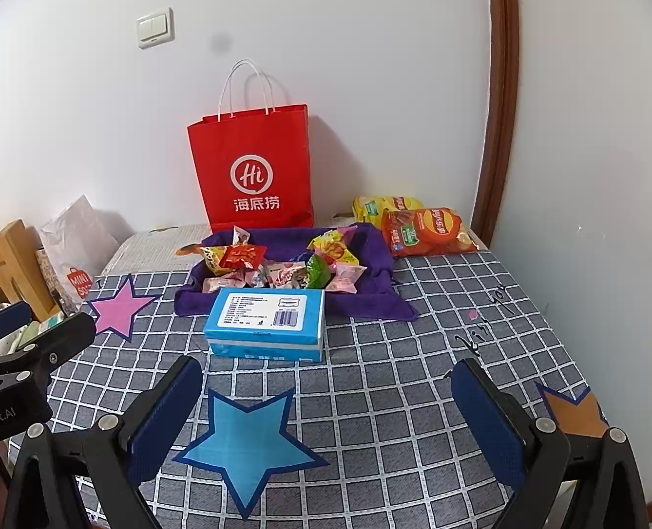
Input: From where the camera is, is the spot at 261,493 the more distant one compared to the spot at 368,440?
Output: Nope
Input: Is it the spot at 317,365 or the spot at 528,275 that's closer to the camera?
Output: spot at 317,365
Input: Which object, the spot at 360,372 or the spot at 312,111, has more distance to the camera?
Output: spot at 312,111
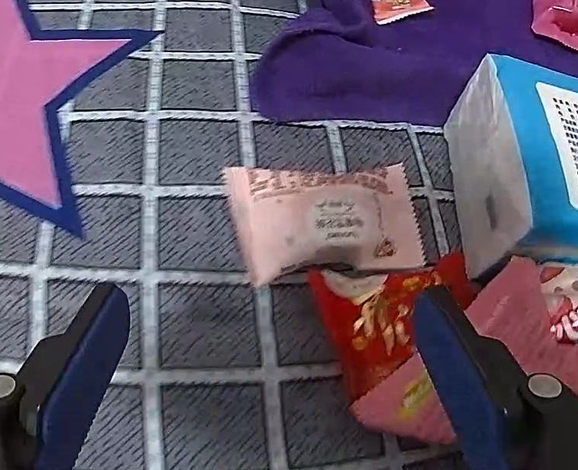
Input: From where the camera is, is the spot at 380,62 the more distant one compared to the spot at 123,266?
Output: Yep
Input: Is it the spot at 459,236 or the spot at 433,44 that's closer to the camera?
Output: spot at 459,236
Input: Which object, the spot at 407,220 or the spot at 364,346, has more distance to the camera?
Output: spot at 407,220
